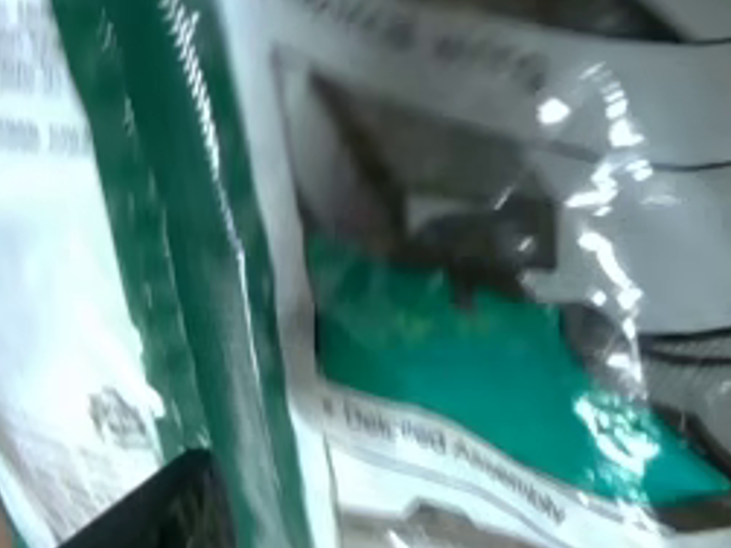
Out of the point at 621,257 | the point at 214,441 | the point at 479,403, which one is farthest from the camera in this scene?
the point at 214,441

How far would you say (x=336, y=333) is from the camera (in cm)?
11.6

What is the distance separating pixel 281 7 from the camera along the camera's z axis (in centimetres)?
9.4

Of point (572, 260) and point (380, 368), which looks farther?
point (380, 368)

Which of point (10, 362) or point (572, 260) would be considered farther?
point (10, 362)

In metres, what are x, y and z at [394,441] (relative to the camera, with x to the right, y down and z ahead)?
(0.004, 0.021, 0.121)

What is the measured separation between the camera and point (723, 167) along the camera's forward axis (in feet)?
0.263

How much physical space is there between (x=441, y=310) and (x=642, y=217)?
0.089 ft

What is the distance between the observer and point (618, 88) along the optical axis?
3.20 inches

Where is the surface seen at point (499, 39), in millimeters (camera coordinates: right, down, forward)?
(12, -21, 84)

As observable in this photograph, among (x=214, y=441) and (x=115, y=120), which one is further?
(x=214, y=441)

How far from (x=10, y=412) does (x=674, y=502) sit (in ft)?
0.338

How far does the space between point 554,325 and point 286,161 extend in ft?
0.111

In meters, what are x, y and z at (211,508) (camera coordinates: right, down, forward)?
(-0.014, 0.022, 0.098)

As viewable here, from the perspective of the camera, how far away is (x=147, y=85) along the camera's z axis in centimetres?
11.0

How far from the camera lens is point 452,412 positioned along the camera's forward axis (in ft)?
0.370

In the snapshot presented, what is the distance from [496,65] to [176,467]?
4.7 centimetres

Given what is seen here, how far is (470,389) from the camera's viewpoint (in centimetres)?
10.9

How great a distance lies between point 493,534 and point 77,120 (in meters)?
0.072

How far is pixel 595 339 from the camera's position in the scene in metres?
0.096

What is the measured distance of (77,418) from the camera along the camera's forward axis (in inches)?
5.86

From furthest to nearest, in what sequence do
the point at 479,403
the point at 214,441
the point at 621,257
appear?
the point at 214,441
the point at 479,403
the point at 621,257
